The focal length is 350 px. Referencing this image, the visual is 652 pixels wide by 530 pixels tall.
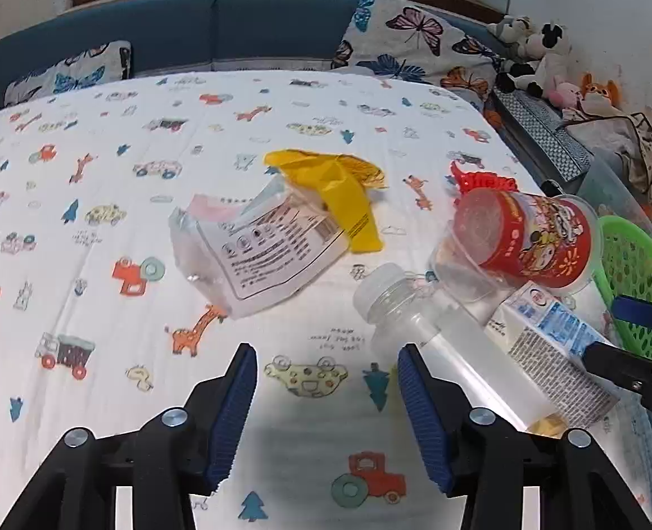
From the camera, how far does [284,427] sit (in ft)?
0.611

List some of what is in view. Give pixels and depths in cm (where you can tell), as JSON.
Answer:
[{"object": "clear plastic bottle", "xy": [415, 326]}, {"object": "yellow wrapper", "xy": [337, 192], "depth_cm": 23.1}, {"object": "blue sofa", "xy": [212, 29], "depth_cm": 94.4}, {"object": "cartoon-print cloth", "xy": [44, 231], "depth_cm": 24.4}, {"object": "clear plastic bag", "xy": [252, 248]}]

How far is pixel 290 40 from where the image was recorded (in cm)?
101.1

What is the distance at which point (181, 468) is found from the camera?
61 mm

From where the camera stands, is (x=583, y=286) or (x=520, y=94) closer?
(x=583, y=286)

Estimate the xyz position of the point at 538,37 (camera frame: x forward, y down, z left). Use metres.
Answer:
(0.908, -0.856, -0.801)

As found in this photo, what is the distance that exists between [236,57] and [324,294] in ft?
3.694

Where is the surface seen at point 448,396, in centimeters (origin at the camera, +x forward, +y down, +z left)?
(8.7, 3.6, -3.4)

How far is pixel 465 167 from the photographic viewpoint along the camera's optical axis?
38.2 cm

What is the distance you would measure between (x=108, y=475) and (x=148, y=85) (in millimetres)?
531

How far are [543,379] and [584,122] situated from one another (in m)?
1.089

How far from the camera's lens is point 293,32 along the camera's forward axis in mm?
995

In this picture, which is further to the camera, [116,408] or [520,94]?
[520,94]

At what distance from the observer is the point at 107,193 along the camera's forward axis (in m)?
0.281

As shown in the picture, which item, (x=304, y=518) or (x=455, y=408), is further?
(x=304, y=518)

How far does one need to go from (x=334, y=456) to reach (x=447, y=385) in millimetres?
119

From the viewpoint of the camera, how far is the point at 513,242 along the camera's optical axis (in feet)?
0.664

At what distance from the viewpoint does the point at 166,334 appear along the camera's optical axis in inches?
8.25
